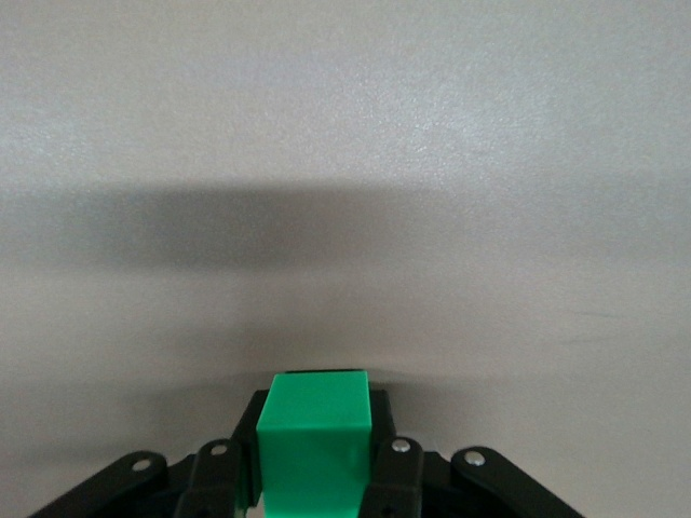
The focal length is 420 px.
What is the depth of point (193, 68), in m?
0.136
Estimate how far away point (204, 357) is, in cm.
15.7
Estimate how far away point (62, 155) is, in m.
0.142
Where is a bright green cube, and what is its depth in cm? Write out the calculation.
Location: (315, 421)
Endpoints: (259, 444), (369, 444)
Size in the image = 369 - 259 = 110 px
Actual size ≈ 3.3 cm
Depth = focal length · actual size / size in the image = 420 · 3.3 / 110 = 12.6 cm
